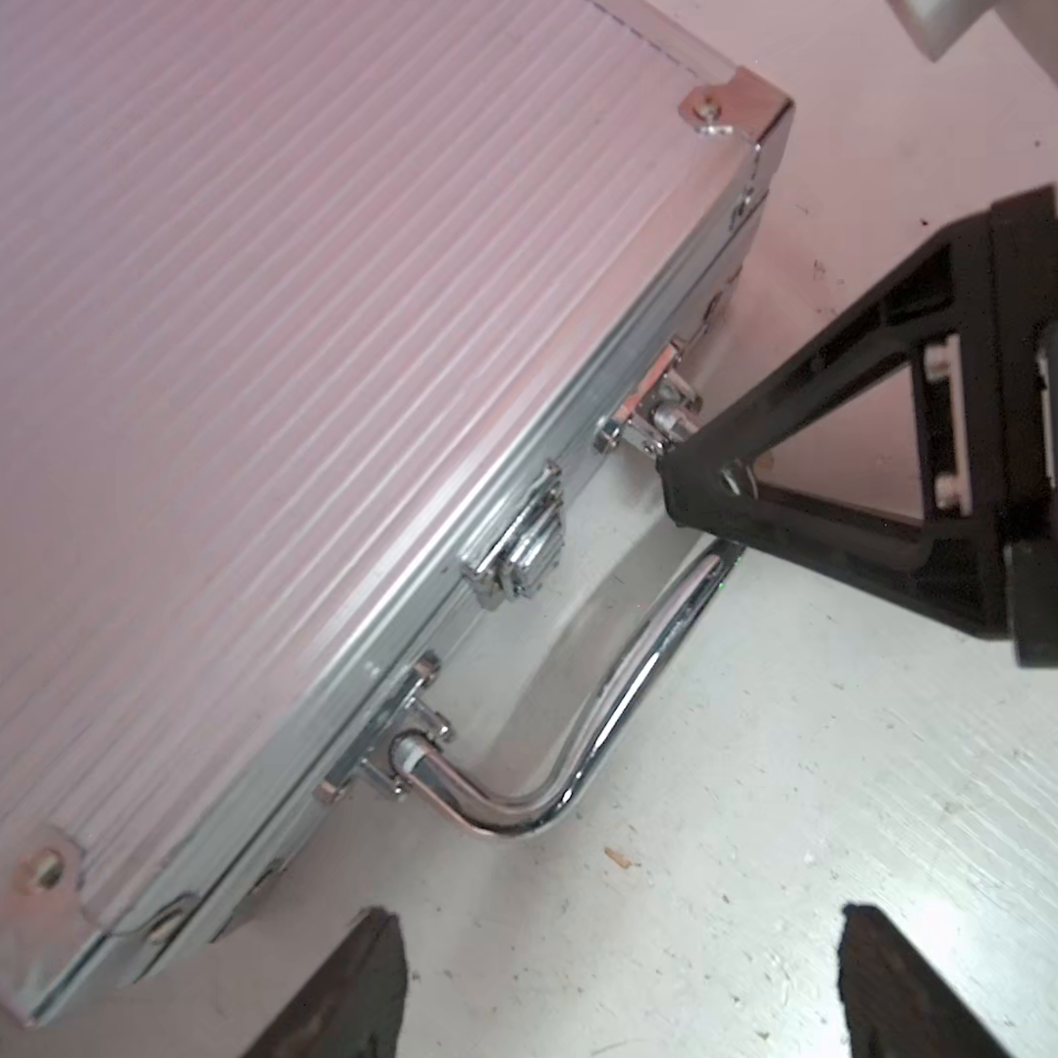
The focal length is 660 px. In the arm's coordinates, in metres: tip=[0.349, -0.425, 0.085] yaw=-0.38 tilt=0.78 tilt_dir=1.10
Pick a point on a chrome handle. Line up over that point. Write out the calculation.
Chrome handle: at (507, 816)
Spot straight below the gripper: (585, 892)
Error right in the image ≈ -0.018 m
Error up in the image ≈ 0.016 m
Image right, in the arm's axes = (cos(yaw), sin(yaw)) = (cos(-0.38), sin(-0.38)) = (0.929, -0.371)
Image up, in the arm's axes = (-sin(yaw), cos(yaw)) = (0.371, 0.929)
Move = error right × image right + error up × image up = -0.018 × (0.929, -0.371) + 0.016 × (0.371, 0.929) = (-0.011, 0.022) m
Goal = tip + move = (0.349, -0.425) + (-0.011, 0.022) = (0.338, -0.403) m
Distance to move = √((-0.011)² + 0.022²) = 0.025 m
Lined up already (within 0.02 m)? 0.025 ≥ 0.02, so no
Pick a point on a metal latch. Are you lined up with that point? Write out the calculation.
Metal latch: at (514, 567)
Spot straight below the gripper: (585, 892)
Error right in the image ≈ -0.018 m
Error up in the image ≈ 0.064 m
Image right, in the arm's axes = (cos(yaw), sin(yaw)) = (cos(-0.38), sin(-0.38)) = (0.929, -0.371)
Image up, in the arm's axes = (-sin(yaw), cos(yaw)) = (0.371, 0.929)
Move = error right × image right + error up × image up = -0.018 × (0.929, -0.371) + 0.064 × (0.371, 0.929) = (0.007, 0.066) m
Goal = tip + move = (0.349, -0.425) + (0.007, 0.066) = (0.356, -0.359) m
Distance to move = √(0.007² + 0.066²) = 0.066 m
Lined up (within 0.02 m)? 0.066 ≥ 0.02, so no
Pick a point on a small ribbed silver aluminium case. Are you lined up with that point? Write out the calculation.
Small ribbed silver aluminium case: at (160, 308)
Spot straight below the gripper: (585, 892)
Error right in the image ≈ -0.084 m
Error up in the image ≈ 0.101 m
Image right, in the arm's axes = (cos(yaw), sin(yaw)) = (cos(-0.38), sin(-0.38)) = (0.929, -0.371)
Image up, in the arm's axes = (-sin(yaw), cos(yaw)) = (0.371, 0.929)
Move = error right × image right + error up × image up = -0.084 × (0.929, -0.371) + 0.101 × (0.371, 0.929) = (-0.041, 0.125) m
Goal = tip + move = (0.349, -0.425) + (-0.041, 0.125) = (0.308, -0.300) m
Distance to move = √((-0.041)² + 0.125²) = 0.132 m
Lined up (within 0.02 m)? 0.132 ≥ 0.02, so no
